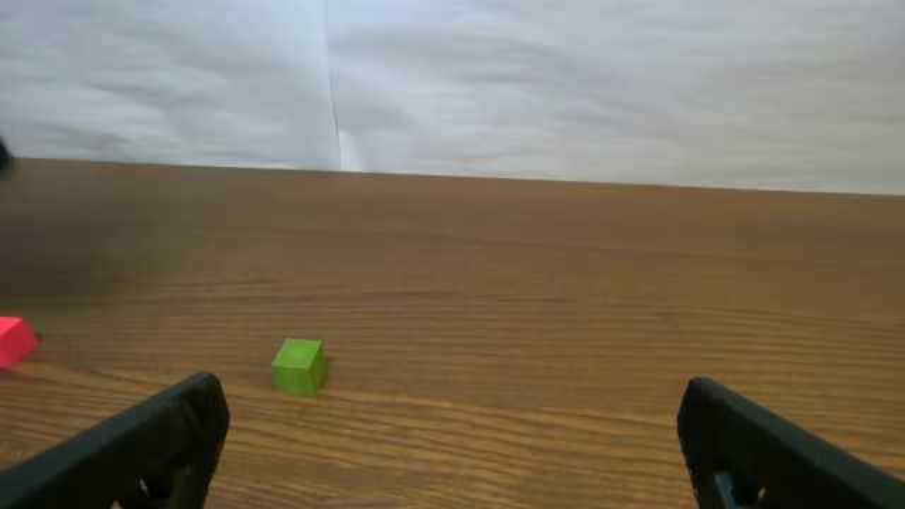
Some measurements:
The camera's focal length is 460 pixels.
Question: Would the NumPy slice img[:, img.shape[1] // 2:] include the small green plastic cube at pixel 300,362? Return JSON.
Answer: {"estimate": "no"}

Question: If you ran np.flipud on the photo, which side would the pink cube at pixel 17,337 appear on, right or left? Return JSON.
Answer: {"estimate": "left"}

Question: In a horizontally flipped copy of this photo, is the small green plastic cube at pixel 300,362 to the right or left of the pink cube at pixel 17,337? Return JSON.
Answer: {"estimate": "left"}

